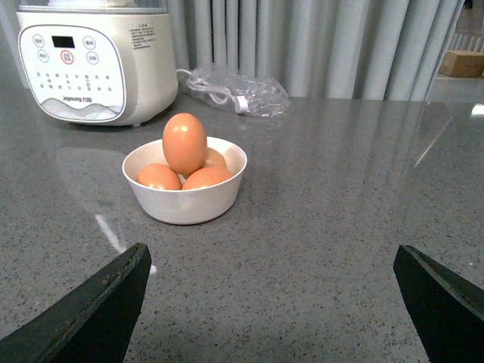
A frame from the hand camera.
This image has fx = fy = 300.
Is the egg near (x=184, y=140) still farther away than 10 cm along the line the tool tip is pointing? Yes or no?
Yes
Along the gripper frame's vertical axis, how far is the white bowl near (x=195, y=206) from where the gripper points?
Down: 7.7 cm
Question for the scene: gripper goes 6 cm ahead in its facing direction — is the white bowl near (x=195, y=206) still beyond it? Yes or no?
Yes
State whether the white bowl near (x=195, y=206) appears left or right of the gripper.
Left
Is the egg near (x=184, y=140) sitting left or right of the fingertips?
Left
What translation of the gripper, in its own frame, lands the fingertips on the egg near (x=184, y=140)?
Left: 6.2 cm / down: 3.3 cm / forward: 18.4 cm
